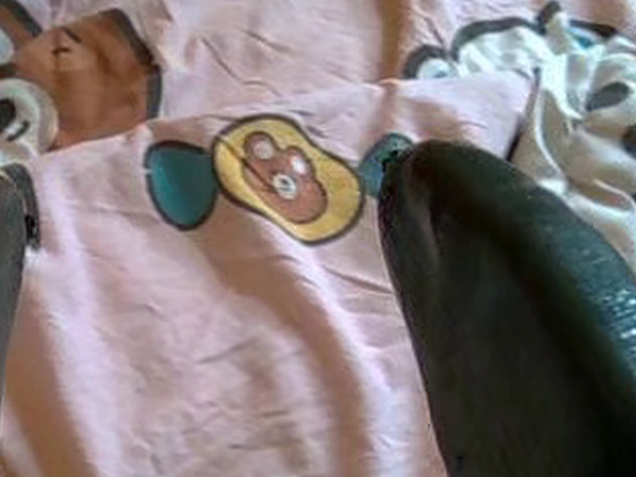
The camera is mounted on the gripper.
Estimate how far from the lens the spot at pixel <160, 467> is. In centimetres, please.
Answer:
approximately 31.4 cm
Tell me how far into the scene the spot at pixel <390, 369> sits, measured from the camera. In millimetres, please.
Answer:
approximately 361 mm
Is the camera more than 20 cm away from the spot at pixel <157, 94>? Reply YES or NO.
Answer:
YES
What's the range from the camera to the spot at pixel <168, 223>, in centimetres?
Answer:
approximately 38.9 cm
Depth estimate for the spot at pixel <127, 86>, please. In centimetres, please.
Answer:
approximately 46.1 cm
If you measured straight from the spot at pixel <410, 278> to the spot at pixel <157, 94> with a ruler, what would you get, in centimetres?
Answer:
approximately 38.4 cm
